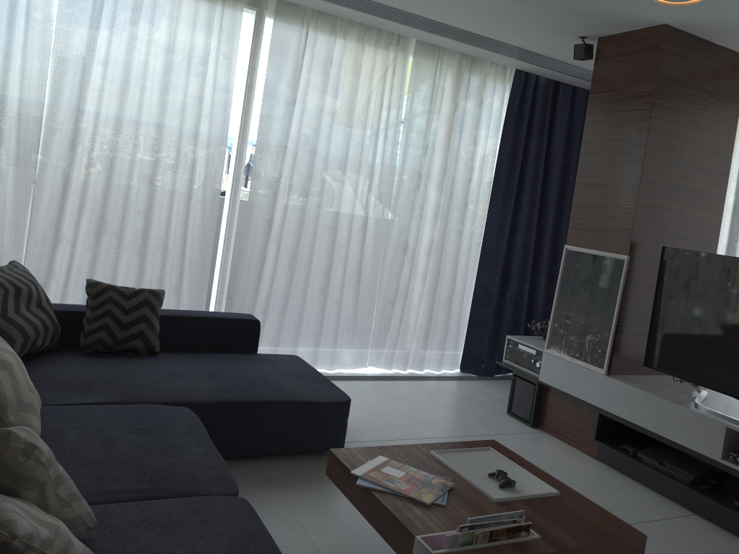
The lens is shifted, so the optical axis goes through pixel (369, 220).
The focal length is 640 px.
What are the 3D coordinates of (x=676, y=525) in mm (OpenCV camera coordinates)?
(1444, 1436, 2997)

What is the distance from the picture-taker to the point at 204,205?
4.25 metres

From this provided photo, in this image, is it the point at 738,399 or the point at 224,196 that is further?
the point at 224,196

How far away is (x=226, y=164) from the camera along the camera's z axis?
441 centimetres

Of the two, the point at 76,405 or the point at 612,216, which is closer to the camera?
the point at 76,405

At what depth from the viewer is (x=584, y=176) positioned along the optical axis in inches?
159

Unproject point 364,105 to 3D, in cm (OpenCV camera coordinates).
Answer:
(-4, -84, 469)

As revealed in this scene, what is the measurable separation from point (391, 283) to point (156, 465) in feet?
9.69

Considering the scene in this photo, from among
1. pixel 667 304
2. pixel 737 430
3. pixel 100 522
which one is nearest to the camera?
pixel 100 522

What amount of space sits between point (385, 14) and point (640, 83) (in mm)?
1670

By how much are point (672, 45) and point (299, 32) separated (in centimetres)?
236

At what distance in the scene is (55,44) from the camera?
378 centimetres

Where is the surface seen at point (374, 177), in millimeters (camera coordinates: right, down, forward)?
(35, -319, 4805)

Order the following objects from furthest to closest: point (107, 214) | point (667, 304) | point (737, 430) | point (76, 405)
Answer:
point (107, 214)
point (667, 304)
point (737, 430)
point (76, 405)

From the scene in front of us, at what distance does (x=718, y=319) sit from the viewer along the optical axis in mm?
3321

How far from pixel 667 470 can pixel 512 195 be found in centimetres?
257

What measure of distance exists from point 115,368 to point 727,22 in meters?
3.66

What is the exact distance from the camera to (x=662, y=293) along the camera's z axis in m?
3.63

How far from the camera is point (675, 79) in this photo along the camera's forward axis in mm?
3724

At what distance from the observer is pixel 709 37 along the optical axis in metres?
3.78

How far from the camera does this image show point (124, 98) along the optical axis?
3.94m

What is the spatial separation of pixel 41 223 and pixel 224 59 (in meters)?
1.54

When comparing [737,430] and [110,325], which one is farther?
[110,325]
